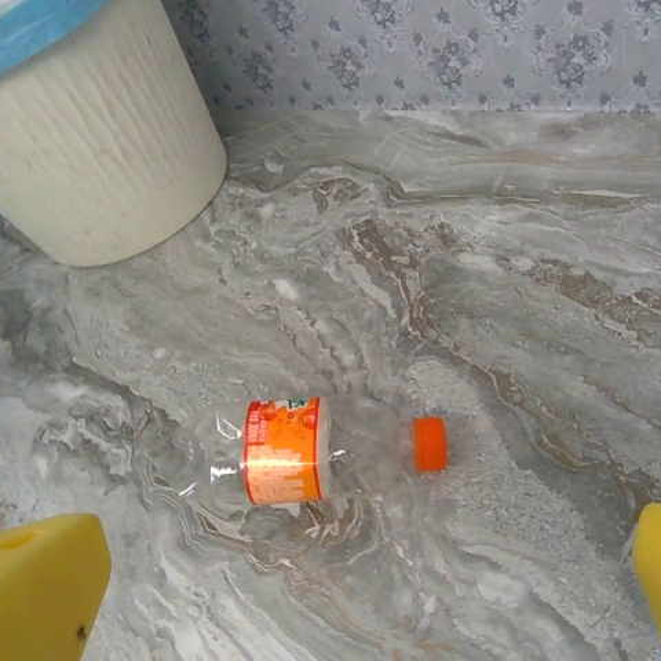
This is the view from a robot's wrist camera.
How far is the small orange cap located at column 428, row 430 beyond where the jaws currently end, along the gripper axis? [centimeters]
Around 17.7 cm
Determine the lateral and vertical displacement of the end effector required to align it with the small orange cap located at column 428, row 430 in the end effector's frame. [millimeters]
Right: 35 mm and down: 105 mm
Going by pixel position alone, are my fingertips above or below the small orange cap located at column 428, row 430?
Below
